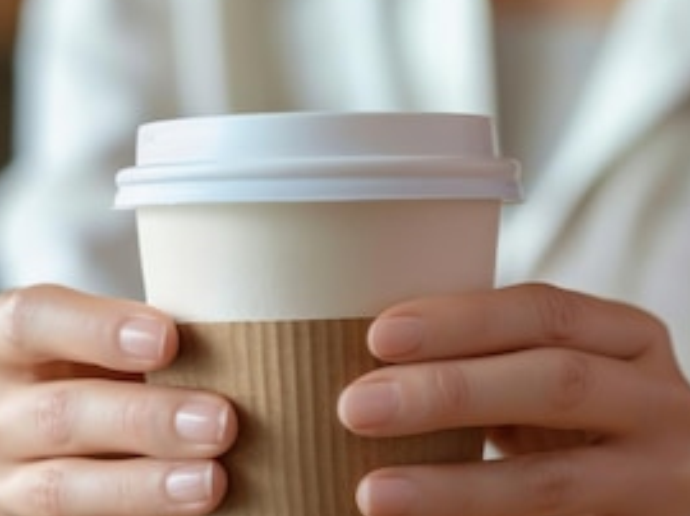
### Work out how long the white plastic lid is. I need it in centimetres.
8.5

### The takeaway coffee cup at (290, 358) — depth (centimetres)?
68.0

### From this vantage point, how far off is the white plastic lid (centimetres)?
67.0

